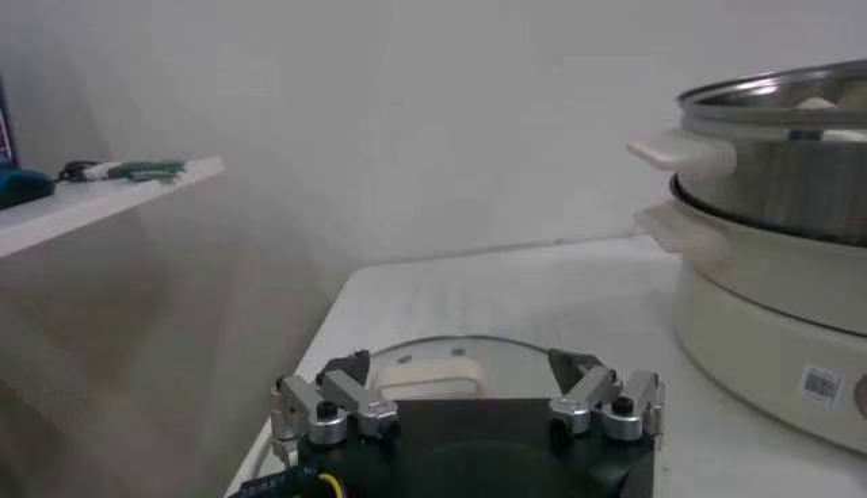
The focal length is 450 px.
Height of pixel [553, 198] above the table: 73 mm
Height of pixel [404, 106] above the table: 229 mm
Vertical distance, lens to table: 264 mm
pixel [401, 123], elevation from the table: 207 mm
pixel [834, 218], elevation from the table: 161 mm
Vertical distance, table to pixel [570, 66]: 251 mm
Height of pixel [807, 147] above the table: 199 mm
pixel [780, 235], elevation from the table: 148 mm
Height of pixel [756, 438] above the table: 0 mm
